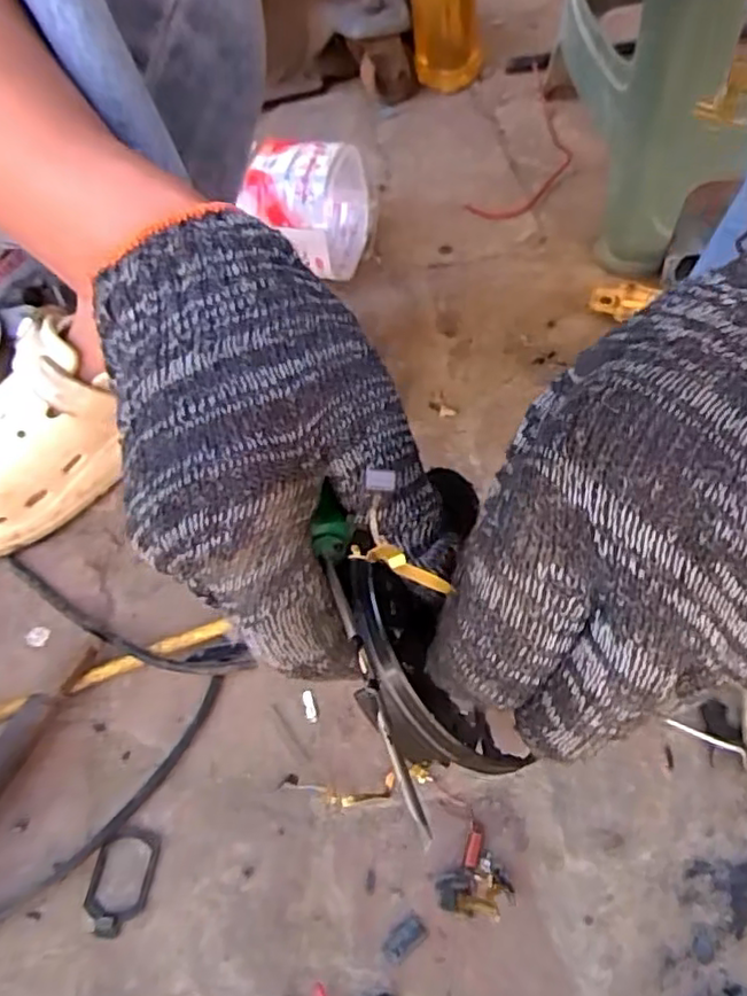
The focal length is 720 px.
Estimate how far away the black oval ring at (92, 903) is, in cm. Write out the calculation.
Edge pixels: (136, 825), (103, 938)
Physical size ≈ 5.8 cm
Apparent size = √((136 - 103)² + (938 - 825)²) = 118 px
Distance from the camera = focal length × physical size / apparent size = 720 × 5.8 / 118 = 35.4 cm
